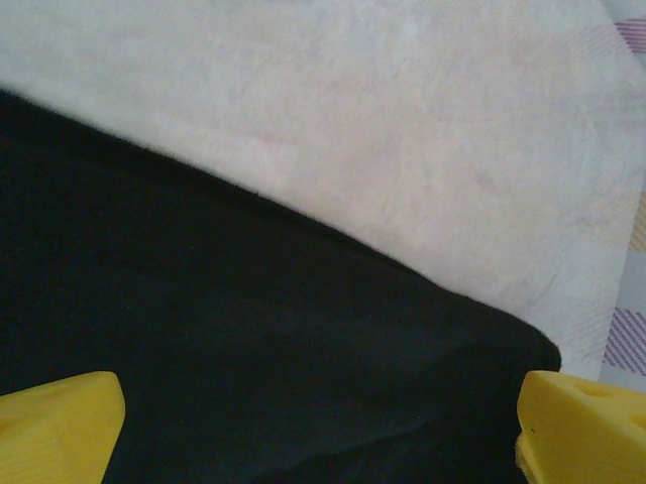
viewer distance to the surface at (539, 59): 292 mm
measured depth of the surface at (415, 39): 204 mm
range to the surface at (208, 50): 139 mm
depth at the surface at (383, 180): 206 mm
